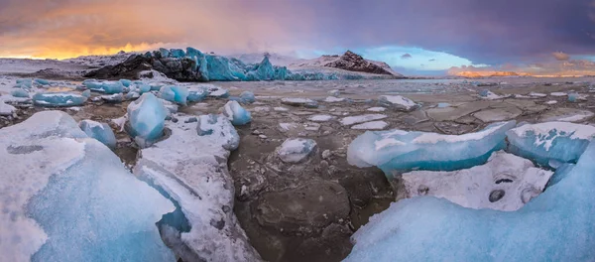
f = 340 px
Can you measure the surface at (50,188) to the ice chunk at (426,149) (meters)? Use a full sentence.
The straight-line distance between the surface at (50,188) and the ice chunk at (426,149) is 4.35 metres.
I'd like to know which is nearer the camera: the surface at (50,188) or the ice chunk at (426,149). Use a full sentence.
In the depth comparison of the surface at (50,188) and the ice chunk at (426,149), the closer one is the surface at (50,188).
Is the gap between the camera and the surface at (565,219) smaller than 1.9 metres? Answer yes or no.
no
